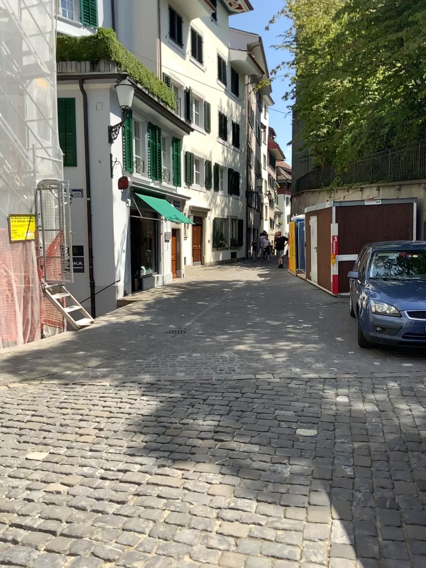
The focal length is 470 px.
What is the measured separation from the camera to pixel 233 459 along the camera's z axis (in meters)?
3.35

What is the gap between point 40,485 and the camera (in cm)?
304

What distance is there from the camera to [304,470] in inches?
125

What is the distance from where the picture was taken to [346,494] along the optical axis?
2.86m

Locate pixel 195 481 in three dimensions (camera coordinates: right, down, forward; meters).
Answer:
(-0.12, 1.28, 3.04)

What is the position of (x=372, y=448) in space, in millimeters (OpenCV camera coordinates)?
(1172, 1224, 3482)

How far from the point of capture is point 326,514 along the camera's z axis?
265cm

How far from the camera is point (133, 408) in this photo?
4.46m

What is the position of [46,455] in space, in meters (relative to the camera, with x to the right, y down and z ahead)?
(-1.24, 1.28, 3.50)

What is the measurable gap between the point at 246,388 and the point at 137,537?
2.62 metres

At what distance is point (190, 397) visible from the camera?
15.5ft

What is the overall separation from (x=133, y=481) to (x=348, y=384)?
9.05 feet

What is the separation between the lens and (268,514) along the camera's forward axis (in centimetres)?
266

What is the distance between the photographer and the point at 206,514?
2666mm
